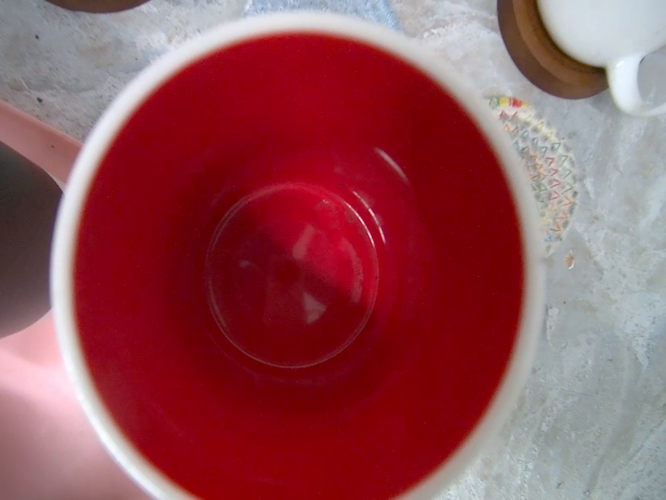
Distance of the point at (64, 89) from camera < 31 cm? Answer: yes
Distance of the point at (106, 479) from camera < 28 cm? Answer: yes
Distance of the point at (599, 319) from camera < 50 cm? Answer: yes
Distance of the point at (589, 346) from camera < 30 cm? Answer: yes
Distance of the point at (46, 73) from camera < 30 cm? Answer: yes
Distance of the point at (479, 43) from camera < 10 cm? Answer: no
